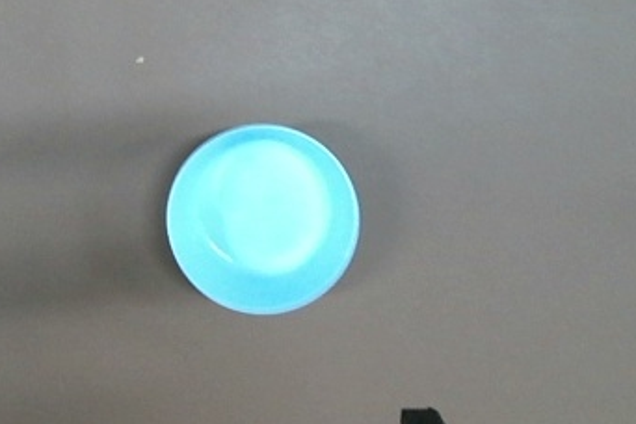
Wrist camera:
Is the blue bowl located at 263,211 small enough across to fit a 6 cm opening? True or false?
False

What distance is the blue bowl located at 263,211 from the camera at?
About 48.7 cm

